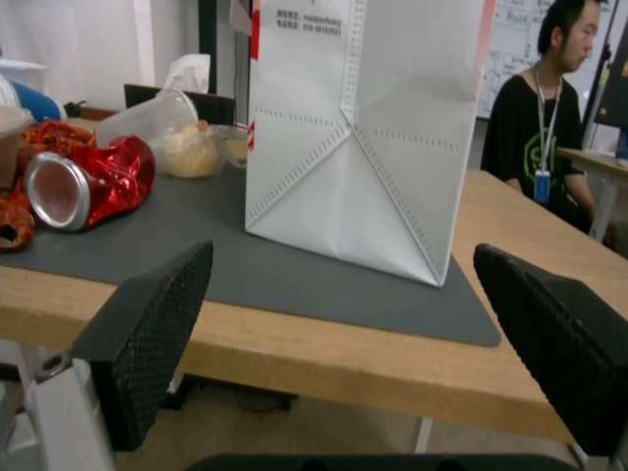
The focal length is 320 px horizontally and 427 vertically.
point (475, 89) vs point (278, 212) nearer	point (475, 89)
point (48, 292) or point (521, 142) nearer camera	point (48, 292)
point (252, 340)/point (292, 34) closer to camera	point (252, 340)
range to point (62, 306) (centimetres)	21
d(point (62, 306), point (475, 89)) (centimetres)	31
